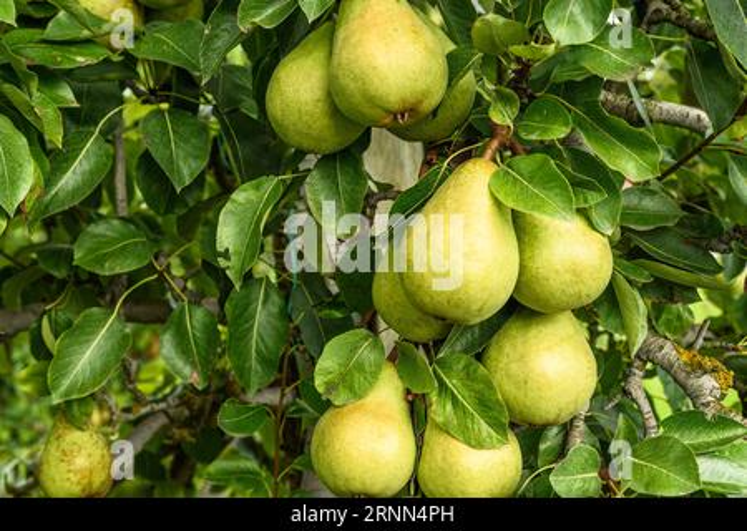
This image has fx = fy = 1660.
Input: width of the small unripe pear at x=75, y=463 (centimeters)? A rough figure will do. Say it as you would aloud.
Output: Six centimetres
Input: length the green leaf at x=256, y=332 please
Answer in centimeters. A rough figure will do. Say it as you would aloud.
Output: Eight centimetres
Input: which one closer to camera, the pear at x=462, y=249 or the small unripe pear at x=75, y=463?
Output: The pear
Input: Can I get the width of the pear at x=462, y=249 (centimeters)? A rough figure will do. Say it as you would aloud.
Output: Seven centimetres
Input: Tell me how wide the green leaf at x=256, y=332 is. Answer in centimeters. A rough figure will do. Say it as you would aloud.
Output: Four centimetres
